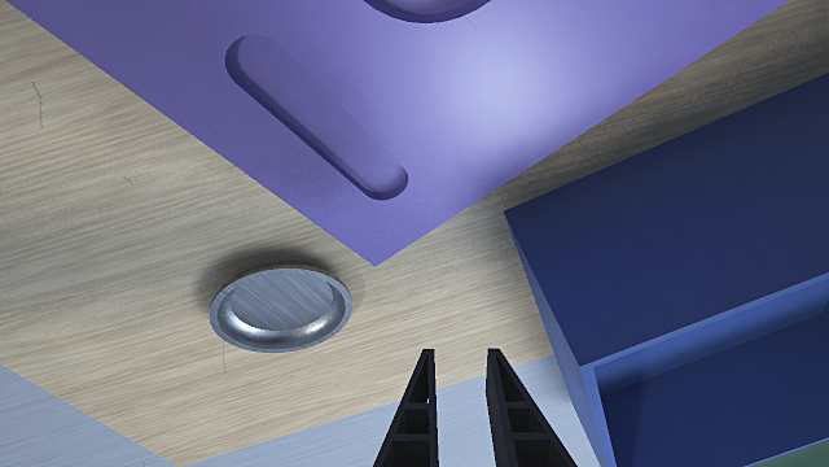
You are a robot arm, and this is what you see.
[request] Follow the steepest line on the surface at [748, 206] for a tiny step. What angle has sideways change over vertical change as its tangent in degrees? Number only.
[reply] 0
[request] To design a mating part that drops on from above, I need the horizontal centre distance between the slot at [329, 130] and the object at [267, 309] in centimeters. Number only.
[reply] 9.6
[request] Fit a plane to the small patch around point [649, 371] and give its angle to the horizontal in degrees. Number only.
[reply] 2
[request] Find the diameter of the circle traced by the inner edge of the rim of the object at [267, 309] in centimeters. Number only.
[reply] 5.2
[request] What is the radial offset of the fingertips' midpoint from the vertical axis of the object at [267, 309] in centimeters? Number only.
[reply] 6.9
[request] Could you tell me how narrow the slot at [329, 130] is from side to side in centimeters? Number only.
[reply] 1.6
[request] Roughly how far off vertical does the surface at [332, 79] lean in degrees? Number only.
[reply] 90
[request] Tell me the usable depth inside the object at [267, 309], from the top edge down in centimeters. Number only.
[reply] 0.7
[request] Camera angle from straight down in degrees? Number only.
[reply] 47
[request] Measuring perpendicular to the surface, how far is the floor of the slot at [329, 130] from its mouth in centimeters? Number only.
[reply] 0.4
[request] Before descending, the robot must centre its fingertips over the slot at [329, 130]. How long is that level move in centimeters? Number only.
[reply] 5.9
